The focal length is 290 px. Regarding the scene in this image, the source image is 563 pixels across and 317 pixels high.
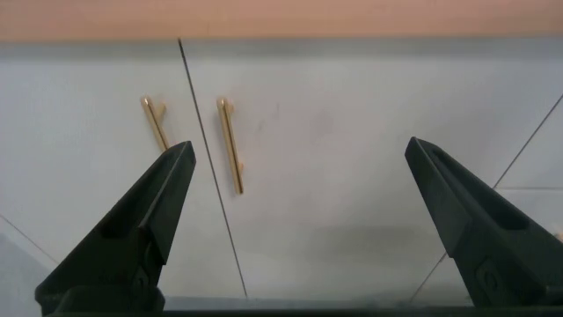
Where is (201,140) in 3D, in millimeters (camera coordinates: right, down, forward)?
(-100, -28, 360)

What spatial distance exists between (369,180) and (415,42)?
197 millimetres

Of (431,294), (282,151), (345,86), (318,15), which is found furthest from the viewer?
(431,294)

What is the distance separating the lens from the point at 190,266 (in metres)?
0.614

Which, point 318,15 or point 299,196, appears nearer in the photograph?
point 318,15

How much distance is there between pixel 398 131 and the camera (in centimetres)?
34.2

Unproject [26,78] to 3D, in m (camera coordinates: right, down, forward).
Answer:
(-0.266, -0.088, 0.296)

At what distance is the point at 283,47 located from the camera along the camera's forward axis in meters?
0.270

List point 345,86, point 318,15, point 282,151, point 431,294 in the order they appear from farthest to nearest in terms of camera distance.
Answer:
point 431,294 > point 282,151 > point 345,86 > point 318,15

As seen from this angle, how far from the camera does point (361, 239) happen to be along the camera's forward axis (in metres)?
0.524

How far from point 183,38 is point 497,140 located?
0.376 meters

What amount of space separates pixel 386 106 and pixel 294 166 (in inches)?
5.54

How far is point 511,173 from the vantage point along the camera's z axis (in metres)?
0.391

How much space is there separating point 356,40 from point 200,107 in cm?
17.9

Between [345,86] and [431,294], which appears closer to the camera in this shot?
[345,86]

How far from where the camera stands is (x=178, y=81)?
29.9 cm

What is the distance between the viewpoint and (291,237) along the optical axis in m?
0.523

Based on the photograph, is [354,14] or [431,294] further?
[431,294]

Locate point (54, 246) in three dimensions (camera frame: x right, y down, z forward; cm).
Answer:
(-44.6, 16.6, 55.6)

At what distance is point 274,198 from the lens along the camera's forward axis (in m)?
0.441

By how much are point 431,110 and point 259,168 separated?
22.1 cm

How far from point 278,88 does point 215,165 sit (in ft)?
0.485

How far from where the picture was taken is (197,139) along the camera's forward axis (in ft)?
1.176
